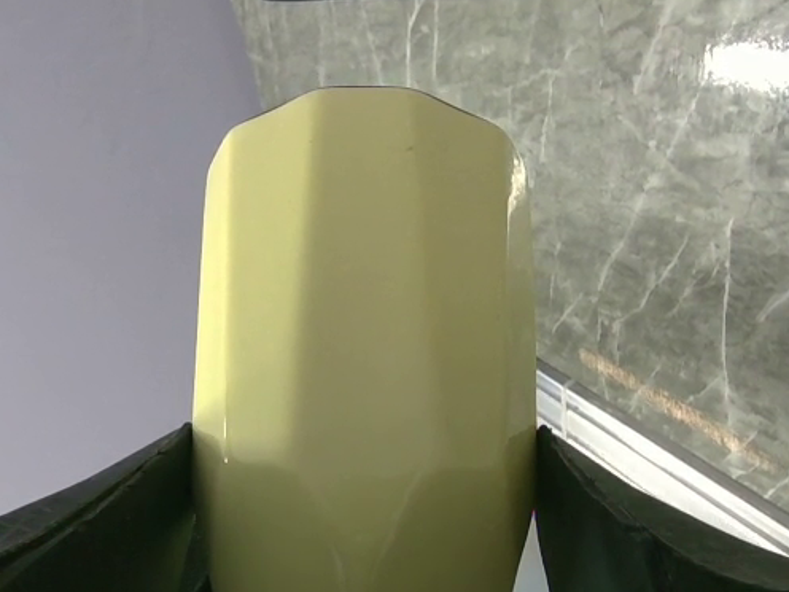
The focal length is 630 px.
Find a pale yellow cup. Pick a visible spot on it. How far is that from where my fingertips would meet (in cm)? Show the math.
Where the fingertips would meet: at (364, 442), depth ≈ 14.9 cm
Pale yellow cup: at (363, 422), depth ≈ 11.3 cm
Ahead = object depth − fingertip depth = 11.3 − 14.9 = -3.6 cm
Right of the fingertips ≈ 0.1 cm
Down from the fingertips ≈ -0.8 cm
Total distance = √(ahead² + right² + down²) = √((-3.6)² + 0.1² + (-0.8)²) = 3.7 cm
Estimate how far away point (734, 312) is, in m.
0.293
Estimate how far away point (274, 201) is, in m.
0.123
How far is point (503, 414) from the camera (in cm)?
11.9
